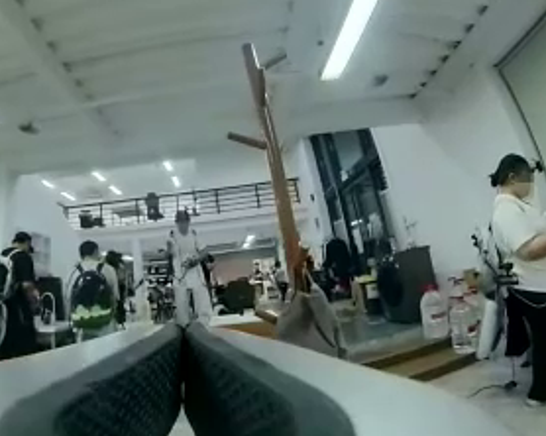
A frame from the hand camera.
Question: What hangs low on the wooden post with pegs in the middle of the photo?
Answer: A grey cloth bag

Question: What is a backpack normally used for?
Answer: It is used for carrying belongings on your back.

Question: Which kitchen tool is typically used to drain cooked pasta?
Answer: A colander

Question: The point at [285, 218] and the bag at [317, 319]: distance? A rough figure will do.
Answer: 0.2 meters

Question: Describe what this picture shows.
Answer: A wide view of a bright indoor workspace with white walls, several people standing around, a wooden post with pegs in the middle, and dark textured gripper fingers in the foreground.

